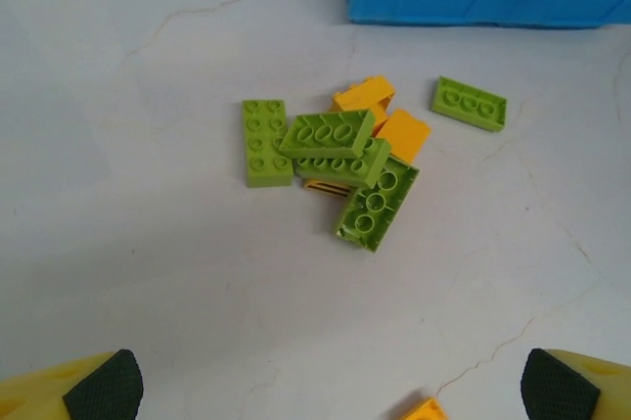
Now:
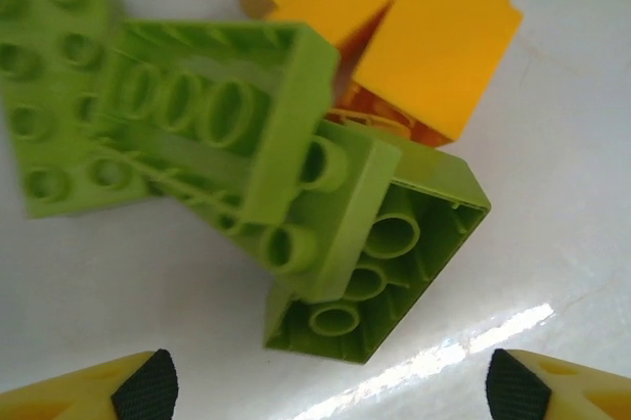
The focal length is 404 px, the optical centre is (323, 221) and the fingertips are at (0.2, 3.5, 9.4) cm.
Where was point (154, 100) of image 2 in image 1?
[312, 134]
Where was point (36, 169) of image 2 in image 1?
[256, 158]
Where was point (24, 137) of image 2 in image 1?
[255, 147]
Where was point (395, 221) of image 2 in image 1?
[389, 174]
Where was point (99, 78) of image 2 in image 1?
[283, 133]
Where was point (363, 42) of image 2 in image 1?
[377, 133]
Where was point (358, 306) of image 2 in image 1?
[374, 217]
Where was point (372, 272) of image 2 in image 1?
[381, 197]
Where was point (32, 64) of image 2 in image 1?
[260, 126]
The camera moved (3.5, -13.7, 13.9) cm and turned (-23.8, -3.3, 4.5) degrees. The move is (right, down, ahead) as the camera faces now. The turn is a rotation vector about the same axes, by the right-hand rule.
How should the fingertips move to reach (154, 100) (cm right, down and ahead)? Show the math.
Same point in image 1: (312, 134)
Lens distortion: small
Without the rotation = (312, 134) rotated by (23.8, 3.3, -4.5) degrees = (320, -71)
Shift in y = -71 - 100 = -171 px
Pixels from centre = -71 - 221 = -292 px
Depth = (focal length * move down - pixels from centre * move ahead) / shift = (404 * (-13.7) - (-292) * 13.9) / (-171) = (-5534.8 - (-4058.8)) / (-171) = -1476 / (-171) = 8.6 cm
Right of the camera = (x - centre x) * depth / focal length = (154 - 323) * 8.6 / 404 = -3.6 cm
Down from the camera = (y - centre y) * depth / focal length = (100 - 221) * 8.6 / 404 = -2.6 cm
Offset = (right, down, depth) - fingertips = (-3.6, -2.6, 8.6) - (0.2, 3.5, 9.4) = (-3.8, -6.1, -0.8) cm
Would the fingertips close on that exact spot? no
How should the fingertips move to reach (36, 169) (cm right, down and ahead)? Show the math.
Same point in image 1: (256, 158)
Lens distortion: small
Without the rotation = (256, 158) rotated by (23.8, 3.3, -4.5) degrees = (258, -30)
Shift in x = 258 - 36 = 222 px
Pixels from centre = 258 - 323 = -65 px
Depth = (focal length * move right - pixels from centre * move ahead) / shift = (404 * 3.5 - (-65) * 13.9) / 222 = (1414 - (-903.5)) / 222 = 2317.5 / 222 = 10.4 cm
Right of the camera = (x - centre x) * depth / focal length = (36 - 323) * 10.4 / 404 = -7.4 cm
Down from the camera = (y - centre y) * depth / focal length = (169 - 221) * 10.4 / 404 = -1.3 cm
Offset = (right, down, depth) - fingertips = (-7.4, -1.3, 10.4) - (0.2, 3.5, 9.4) = (-7.6, -4.8, 1.0) cm
Would the fingertips close on that exact spot? no
